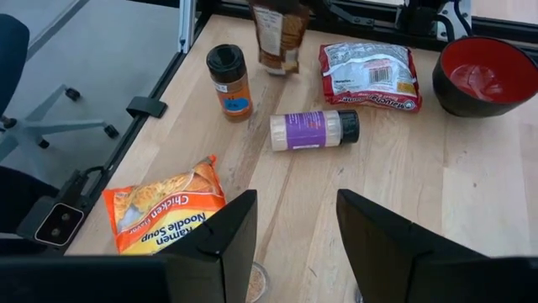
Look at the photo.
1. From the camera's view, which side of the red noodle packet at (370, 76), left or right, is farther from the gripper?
right
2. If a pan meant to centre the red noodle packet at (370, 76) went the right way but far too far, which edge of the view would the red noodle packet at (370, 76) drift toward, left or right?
left
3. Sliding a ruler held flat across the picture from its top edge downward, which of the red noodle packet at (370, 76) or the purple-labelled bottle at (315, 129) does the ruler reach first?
the red noodle packet
